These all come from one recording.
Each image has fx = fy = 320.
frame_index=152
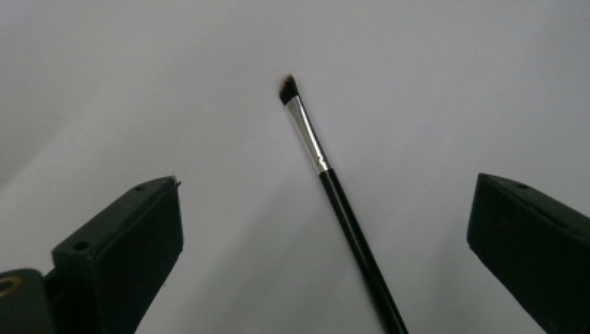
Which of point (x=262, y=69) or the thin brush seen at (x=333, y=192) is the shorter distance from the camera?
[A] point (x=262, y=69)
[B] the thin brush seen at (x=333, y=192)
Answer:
B
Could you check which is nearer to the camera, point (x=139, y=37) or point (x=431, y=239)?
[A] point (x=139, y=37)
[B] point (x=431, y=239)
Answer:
B
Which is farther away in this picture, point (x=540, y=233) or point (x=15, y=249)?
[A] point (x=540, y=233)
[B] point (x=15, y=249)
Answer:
B
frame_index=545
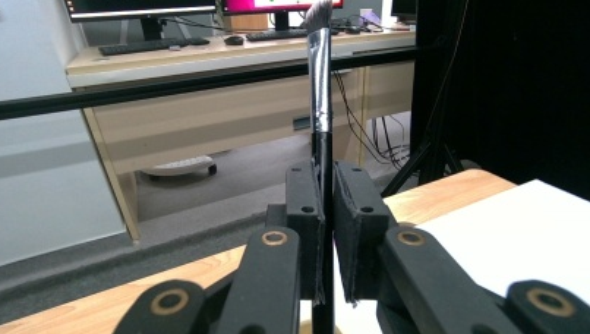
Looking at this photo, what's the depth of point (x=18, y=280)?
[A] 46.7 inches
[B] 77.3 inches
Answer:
A
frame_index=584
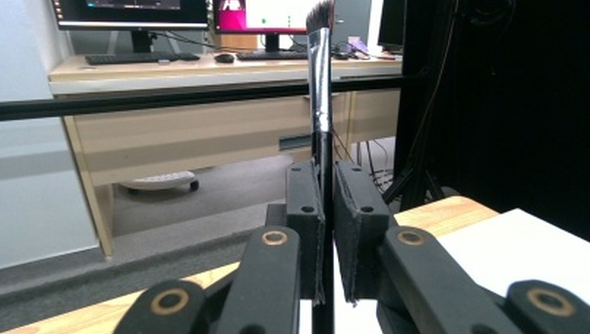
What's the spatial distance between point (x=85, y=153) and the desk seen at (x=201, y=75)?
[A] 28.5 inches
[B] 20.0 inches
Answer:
B
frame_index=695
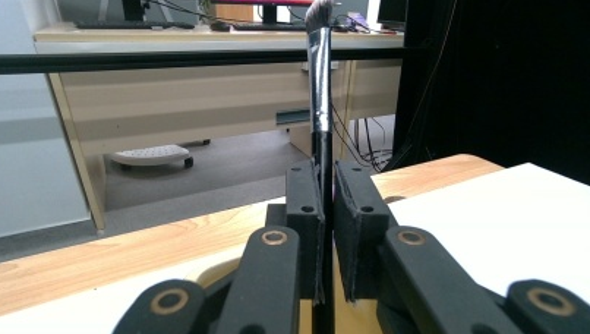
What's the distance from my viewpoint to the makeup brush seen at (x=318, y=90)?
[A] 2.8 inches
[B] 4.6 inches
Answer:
B
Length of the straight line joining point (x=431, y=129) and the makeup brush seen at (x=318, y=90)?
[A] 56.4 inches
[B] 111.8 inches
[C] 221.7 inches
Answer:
A
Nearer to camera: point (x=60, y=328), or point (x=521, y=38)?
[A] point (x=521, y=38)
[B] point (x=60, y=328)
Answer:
B
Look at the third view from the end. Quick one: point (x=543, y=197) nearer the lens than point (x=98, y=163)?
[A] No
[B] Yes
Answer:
B
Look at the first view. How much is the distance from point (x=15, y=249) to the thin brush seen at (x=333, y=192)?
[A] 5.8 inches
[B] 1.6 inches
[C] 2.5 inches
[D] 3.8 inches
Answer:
A
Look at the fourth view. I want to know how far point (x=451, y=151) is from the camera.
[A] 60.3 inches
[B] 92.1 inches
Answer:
A
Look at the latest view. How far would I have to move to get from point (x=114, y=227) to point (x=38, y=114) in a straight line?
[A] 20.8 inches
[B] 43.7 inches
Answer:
A
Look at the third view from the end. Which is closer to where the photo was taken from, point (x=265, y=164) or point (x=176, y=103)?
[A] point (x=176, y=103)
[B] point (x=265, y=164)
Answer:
A
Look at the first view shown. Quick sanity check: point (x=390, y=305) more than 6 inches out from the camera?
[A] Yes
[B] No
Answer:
B
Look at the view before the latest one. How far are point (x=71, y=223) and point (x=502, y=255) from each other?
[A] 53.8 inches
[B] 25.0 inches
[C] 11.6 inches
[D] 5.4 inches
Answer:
A
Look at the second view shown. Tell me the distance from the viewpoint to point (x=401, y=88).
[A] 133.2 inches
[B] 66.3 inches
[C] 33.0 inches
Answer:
B
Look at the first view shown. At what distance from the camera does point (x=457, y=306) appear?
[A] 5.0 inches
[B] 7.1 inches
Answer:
A
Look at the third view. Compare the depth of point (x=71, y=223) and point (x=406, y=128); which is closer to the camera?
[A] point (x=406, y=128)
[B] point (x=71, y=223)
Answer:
B
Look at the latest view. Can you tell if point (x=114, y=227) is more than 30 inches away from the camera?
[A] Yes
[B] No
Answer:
A
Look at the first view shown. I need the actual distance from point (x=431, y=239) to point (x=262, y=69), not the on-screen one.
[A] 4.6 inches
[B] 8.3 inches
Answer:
A
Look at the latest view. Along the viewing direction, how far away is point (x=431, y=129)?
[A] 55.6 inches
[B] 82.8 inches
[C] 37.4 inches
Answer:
A
